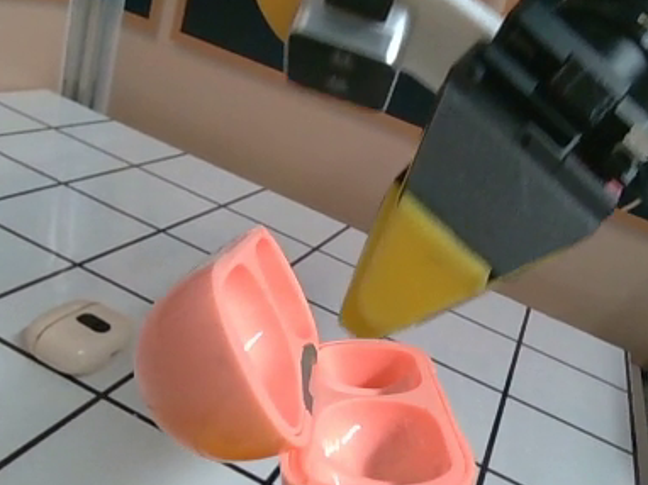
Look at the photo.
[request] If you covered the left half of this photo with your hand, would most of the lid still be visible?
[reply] no
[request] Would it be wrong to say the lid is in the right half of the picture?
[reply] yes
